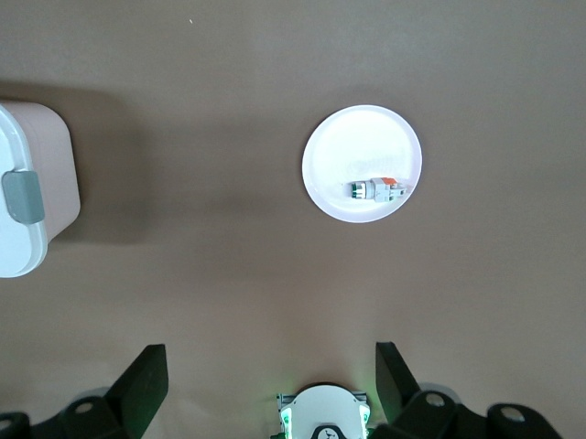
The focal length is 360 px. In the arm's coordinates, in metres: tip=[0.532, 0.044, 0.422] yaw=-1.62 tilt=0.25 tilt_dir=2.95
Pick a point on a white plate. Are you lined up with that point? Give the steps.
White plate: pixel (364, 142)
Where the gripper would land: (294, 163)
Gap right in the image ≈ 0.109 m
Gap up in the image ≈ 0.032 m
Image right, in the arm's axes = (cos(yaw), sin(yaw)) = (cos(-1.62), sin(-1.62)) = (-0.049, -0.999)
Image up, in the arm's axes = (-sin(yaw), cos(yaw)) = (0.999, -0.049)
Move = gap right · image right + gap up · image up = 0.109 · (-0.049, -0.999) + 0.032 · (0.999, -0.049) = (0.027, -0.110) m
Goal = tip + move = (0.532, 0.044) + (0.027, -0.110) = (0.559, -0.066) m
Distance to move = √(0.027² + (-0.110)²) = 0.113 m
Lined up (within 0.02 m)? 0.113 ≥ 0.02, so no
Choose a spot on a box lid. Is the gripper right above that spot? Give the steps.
Box lid: pixel (23, 238)
Where the gripper would land: (294, 163)
Gap right in the image ≈ -0.338 m
Gap up in the image ≈ -0.059 m
Image right, in the arm's axes = (cos(yaw), sin(yaw)) = (cos(-1.62), sin(-1.62)) = (-0.049, -0.999)
Image up, in the arm's axes = (-sin(yaw), cos(yaw)) = (0.999, -0.049)
Move = gap right · image right + gap up · image up = -0.338 · (-0.049, -0.999) + (-0.059) · (0.999, -0.049) = (-0.042, 0.341) m
Goal = tip + move = (0.532, 0.044) + (-0.042, 0.341) = (0.490, 0.385) m
Distance to move = √((-0.042)² + 0.341²) = 0.344 m
Lined up (within 0.02 m)? 0.344 ≥ 0.02, so no
